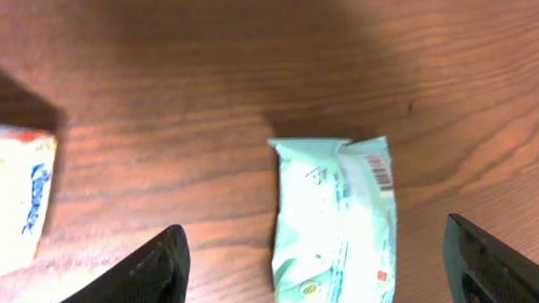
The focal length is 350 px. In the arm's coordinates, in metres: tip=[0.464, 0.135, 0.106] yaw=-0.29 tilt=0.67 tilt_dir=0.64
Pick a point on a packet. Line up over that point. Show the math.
Packet: pixel (8, 152)
Going straight down, the gripper lands at: (220, 202)
Offset right in the picture ≈ -0.088 m
Offset up in the picture ≈ 0.027 m
Picture right, in the arm's axes = (cos(yaw), sin(yaw)) = (cos(-0.29), sin(-0.29)) = (0.958, -0.286)
Picture up, in the arm's axes = (-sin(yaw), cos(yaw)) = (0.286, 0.958)
Move = offset right × picture right + offset up × picture up = -0.088 × (0.958, -0.286) + 0.027 × (0.286, 0.958) = (-0.077, 0.051) m
New position = tip + move = (0.464, 0.135) + (-0.077, 0.051) = (0.387, 0.186) m
Length of the move = √((-0.077)² + 0.051²) = 0.092 m
Already lined up (within 0.02 m)? 0.092 ≥ 0.02, so no
